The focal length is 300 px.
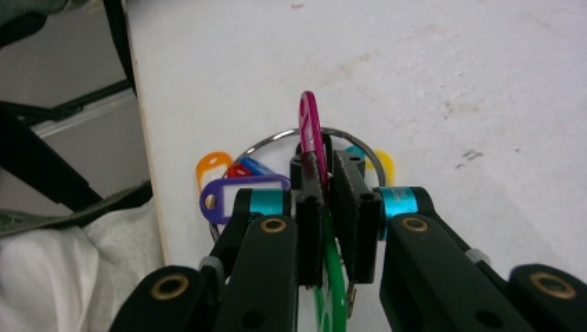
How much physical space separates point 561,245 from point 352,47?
165mm

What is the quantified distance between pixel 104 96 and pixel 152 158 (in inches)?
50.77

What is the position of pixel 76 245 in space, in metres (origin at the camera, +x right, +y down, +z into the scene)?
(-0.151, 0.055, 0.208)

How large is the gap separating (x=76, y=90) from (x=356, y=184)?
5.233ft

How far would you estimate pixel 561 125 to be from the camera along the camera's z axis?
0.15 meters

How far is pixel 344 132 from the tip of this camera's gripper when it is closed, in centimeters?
6.7

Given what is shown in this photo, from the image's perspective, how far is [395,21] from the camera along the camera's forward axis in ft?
0.73

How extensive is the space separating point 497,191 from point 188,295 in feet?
0.48

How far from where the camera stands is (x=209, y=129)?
20.0 cm

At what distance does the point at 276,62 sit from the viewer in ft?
0.73

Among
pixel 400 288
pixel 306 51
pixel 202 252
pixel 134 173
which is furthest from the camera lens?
pixel 134 173

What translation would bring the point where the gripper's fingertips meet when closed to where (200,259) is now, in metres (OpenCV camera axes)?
(-0.056, 0.039, 0.039)

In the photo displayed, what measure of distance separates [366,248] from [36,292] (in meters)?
0.20

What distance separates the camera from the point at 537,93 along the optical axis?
16.5 cm

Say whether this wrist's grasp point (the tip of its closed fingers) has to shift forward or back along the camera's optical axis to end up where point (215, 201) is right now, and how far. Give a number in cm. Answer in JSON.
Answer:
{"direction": "forward", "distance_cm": 2.4}

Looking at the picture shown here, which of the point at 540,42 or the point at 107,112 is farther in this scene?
the point at 107,112

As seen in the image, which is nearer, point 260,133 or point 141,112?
point 260,133

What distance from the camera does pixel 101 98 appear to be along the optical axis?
125.1 centimetres

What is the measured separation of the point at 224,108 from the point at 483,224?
0.544ft

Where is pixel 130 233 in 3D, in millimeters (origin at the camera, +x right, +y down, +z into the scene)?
(-123, 51, 227)

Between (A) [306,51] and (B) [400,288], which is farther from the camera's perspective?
(A) [306,51]

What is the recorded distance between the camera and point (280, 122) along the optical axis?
0.627 feet

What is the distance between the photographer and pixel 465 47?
0.19 metres

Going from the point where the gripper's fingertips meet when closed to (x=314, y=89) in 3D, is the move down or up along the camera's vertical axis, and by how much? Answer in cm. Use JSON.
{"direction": "up", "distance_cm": 6.0}

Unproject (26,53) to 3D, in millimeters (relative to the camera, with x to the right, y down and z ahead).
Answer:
(-1421, -605, 1594)

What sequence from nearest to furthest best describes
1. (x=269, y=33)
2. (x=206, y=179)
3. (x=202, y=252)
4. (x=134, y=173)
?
(x=202, y=252), (x=206, y=179), (x=269, y=33), (x=134, y=173)

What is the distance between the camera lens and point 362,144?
162mm
